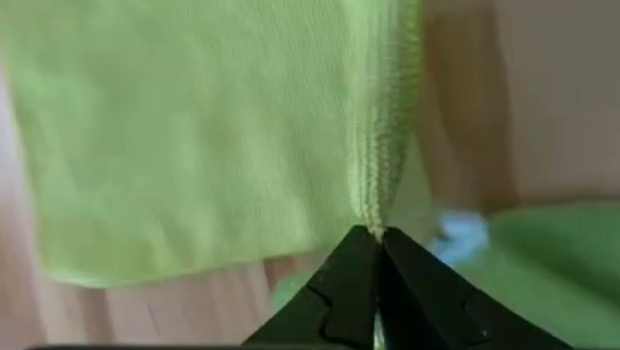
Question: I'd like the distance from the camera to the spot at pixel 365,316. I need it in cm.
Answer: 6.6 cm

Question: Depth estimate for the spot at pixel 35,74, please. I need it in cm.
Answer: 25.1 cm

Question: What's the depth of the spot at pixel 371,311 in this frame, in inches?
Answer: 2.6 in

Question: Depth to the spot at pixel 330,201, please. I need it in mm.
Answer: 206 mm

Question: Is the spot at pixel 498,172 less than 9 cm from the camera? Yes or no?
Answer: No

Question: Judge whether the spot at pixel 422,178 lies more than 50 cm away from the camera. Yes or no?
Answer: No

